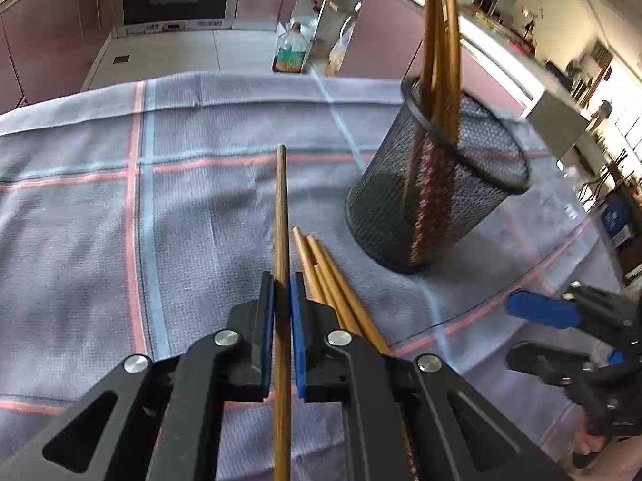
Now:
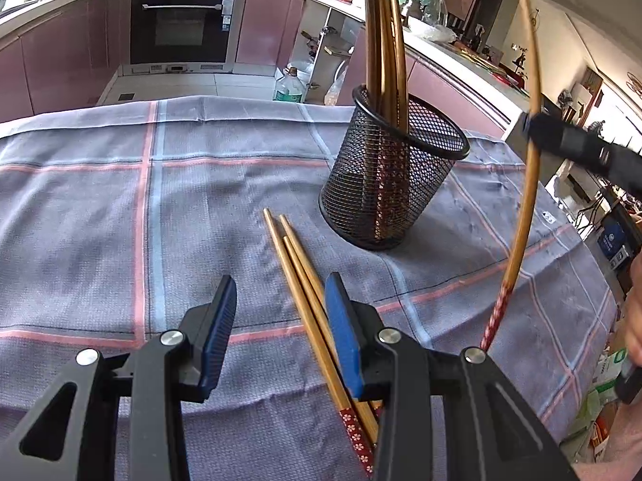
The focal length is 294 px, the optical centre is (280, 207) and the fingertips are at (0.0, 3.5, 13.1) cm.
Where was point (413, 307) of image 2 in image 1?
[445, 340]
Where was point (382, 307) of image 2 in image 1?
[415, 344]
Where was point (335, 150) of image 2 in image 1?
[360, 140]
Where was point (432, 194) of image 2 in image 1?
[481, 217]
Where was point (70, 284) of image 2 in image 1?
[61, 341]
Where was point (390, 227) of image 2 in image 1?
[428, 249]
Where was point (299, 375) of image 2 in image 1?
[326, 431]
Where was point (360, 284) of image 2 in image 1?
[392, 319]
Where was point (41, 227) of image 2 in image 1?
[19, 267]
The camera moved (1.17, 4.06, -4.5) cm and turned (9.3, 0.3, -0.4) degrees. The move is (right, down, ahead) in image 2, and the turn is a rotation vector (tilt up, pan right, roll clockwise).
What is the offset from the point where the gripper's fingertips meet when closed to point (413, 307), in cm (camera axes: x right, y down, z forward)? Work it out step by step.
Same point in image 1: (445, 340)
Lens distortion: too large to triangulate
Depth ≈ 18.5 cm
Right of the camera ≈ 9.5 cm
Down from the camera ≈ 7.1 cm
From the fingertips = (right, down, depth) − fingertips = (9.5, 7.1, 18.5) − (0.0, 3.5, 13.1) = (9.5, 3.6, 5.4) cm
If I closed now, would that point be between the fingertips? no
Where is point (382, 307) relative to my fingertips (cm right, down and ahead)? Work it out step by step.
Same point in image 1: (415, 344)
Lens distortion: too large to triangulate
Depth ≈ 18.2 cm
Right of the camera ≈ 6.9 cm
Down from the camera ≈ 6.8 cm
From the fingertips = (right, down, depth) − fingertips = (6.9, 6.8, 18.2) − (0.0, 3.5, 13.1) = (6.9, 3.3, 5.1) cm
If I closed now, would that point be between the fingertips? no
